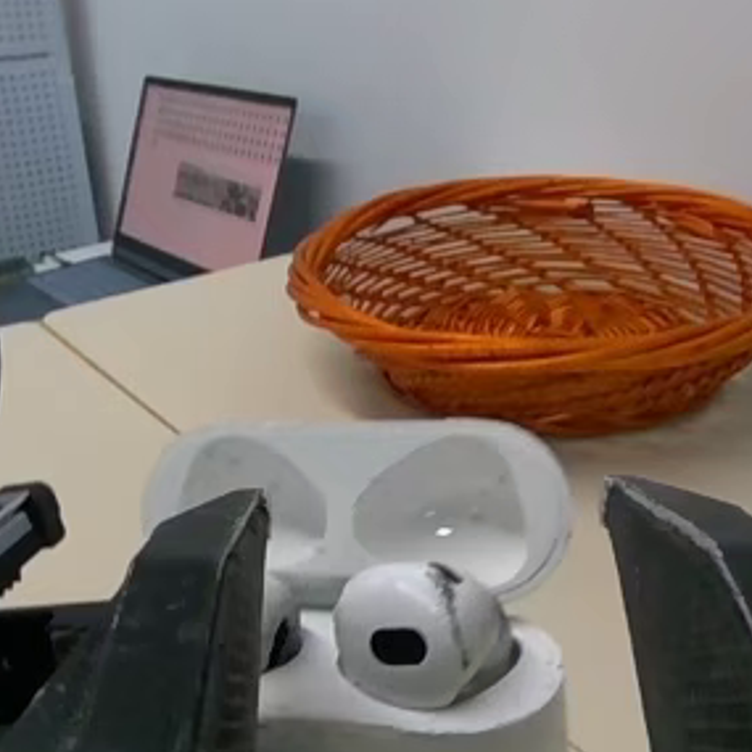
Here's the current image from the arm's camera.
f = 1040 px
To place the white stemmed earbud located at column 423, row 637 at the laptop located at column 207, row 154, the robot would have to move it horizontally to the left in the image.
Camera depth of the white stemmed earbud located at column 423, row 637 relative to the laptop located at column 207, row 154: closer.
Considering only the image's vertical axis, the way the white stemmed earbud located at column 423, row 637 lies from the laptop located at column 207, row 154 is down.
